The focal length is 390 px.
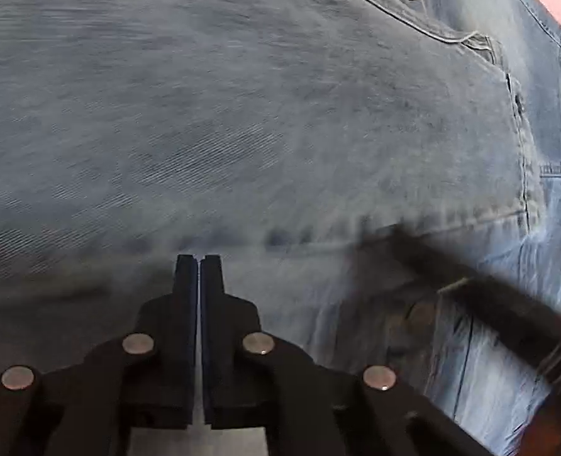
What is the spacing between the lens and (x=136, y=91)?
0.151 m

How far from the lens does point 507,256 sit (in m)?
0.286

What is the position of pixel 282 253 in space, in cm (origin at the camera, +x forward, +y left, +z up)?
(19.4, -0.1, -1.3)

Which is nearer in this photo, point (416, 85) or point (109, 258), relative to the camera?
point (109, 258)

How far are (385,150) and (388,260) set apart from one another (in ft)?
0.209

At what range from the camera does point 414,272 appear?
225 mm

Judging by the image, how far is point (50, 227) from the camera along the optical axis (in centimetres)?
14.1

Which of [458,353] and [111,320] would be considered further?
[458,353]

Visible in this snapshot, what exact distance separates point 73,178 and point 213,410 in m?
0.113

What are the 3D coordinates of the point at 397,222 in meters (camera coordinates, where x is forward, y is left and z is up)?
(0.223, -0.070, 0.002)

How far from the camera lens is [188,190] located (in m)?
0.167

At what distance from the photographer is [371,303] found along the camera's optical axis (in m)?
0.220

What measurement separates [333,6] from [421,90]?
0.079m

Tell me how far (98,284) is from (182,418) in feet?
0.317

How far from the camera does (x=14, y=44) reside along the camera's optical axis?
0.132 m

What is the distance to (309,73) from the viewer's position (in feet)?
0.619

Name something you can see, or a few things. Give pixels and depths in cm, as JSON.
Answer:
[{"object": "jacket", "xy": [188, 99], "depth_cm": 16.1}]
